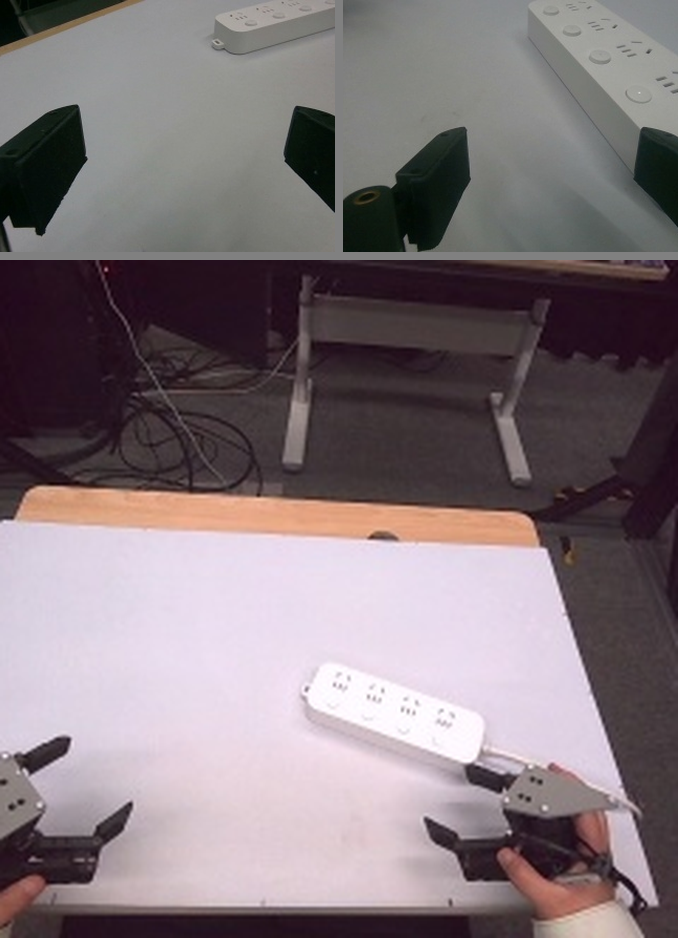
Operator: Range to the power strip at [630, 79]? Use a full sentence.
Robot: From the lens, the power strip at [630, 79] is about 13.7 centimetres away.
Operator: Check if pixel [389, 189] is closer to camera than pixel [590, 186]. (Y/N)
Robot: Y.
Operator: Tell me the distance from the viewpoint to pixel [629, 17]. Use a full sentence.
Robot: The camera sees pixel [629, 17] at a depth of 25.9 centimetres.
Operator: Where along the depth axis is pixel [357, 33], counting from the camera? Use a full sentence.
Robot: The depth of pixel [357, 33] is 27.4 centimetres.
